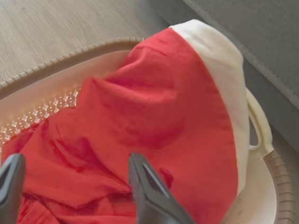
Q1. Which is the more distant of the side handle near (261,127) and pixel (27,211)?
A1. the side handle near (261,127)

Q2. How far off is pixel (204,119) from pixel (262,20)?
A2. roughly 146 mm

Q3. Check whether the distance from the camera to pixel (161,207) is below 47 mm. Yes or no?
A3. no

Q4. Compute the depth of pixel (143,71) in camera coordinates.
A4. roughly 242 mm

Q5. Range to pixel (262,20)?
A5. roughly 319 mm

Q6. Calculate the distance from pixel (57,117) to the side handle near (261,127).
A6. roughly 183 mm

Q7. How far off is pixel (143,71) from pixel (51,163)?
A7. roughly 121 mm

Q8. Estimate depth: pixel (204,119).
A8. roughly 247 mm

